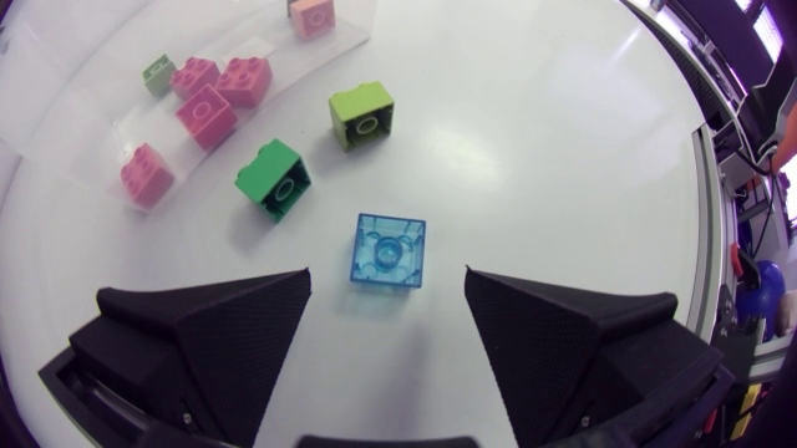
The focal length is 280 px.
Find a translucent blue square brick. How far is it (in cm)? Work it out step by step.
Location: (389, 240)
Opposite edges: (356, 247), (422, 255)
Span in pixels = sqrt((422 - 356)^2 + (255 - 247)^2) = 66 px
Actual span: about 3.1 cm
Depth = focal length * actual span / span in pixels = 280 * 3.1 / 66 = 13.2 cm
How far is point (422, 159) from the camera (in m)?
0.169
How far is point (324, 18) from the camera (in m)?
0.154
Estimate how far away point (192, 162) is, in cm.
15.4
